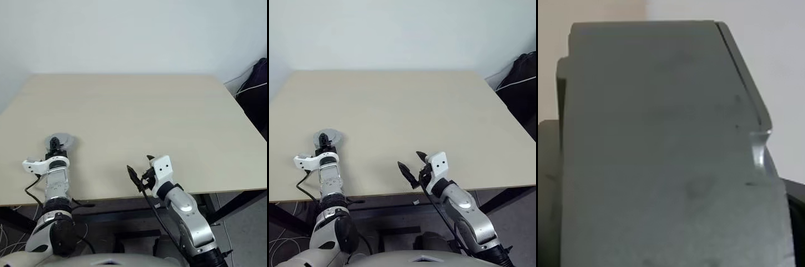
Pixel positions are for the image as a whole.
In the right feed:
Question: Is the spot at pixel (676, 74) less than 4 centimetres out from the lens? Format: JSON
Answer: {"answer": false}

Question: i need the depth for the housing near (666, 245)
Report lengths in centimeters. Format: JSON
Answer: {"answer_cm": 6.1}

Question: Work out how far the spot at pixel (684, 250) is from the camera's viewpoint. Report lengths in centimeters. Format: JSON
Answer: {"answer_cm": 6.1}

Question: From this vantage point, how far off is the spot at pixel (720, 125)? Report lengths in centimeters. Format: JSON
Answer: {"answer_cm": 7.2}

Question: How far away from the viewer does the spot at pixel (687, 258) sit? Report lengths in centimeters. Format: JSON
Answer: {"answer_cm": 6.1}

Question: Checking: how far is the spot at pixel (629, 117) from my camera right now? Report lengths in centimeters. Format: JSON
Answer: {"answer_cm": 7.0}

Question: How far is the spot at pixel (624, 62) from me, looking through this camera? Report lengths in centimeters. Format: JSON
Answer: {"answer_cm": 7.8}

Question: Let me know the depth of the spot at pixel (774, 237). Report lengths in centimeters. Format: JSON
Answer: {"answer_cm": 6.4}

